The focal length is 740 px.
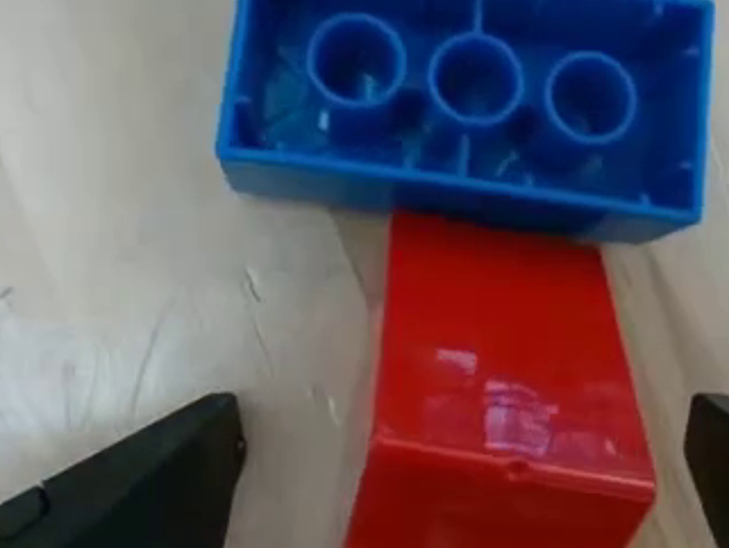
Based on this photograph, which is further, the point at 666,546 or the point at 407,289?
the point at 666,546

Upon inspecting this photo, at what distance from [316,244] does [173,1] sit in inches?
1.76

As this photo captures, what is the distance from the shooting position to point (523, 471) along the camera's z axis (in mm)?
76

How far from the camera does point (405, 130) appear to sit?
0.099 m

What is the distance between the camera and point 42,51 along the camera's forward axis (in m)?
0.117

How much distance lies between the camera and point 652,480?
0.077 meters

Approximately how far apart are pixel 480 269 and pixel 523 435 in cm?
2.5

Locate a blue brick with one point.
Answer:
(457, 103)

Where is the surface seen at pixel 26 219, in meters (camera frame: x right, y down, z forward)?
(-0.051, -0.008, 0.114)

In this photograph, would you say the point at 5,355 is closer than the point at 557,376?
No

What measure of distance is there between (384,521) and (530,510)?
1.6 centimetres

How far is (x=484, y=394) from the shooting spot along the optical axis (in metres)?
0.081

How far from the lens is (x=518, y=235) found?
0.103 meters

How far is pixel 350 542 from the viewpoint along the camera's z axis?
83mm

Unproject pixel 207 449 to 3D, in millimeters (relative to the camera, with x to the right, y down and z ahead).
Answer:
(-20, 22, 93)

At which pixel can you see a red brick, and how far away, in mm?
(496,465), 75 mm

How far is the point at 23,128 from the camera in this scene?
0.115m
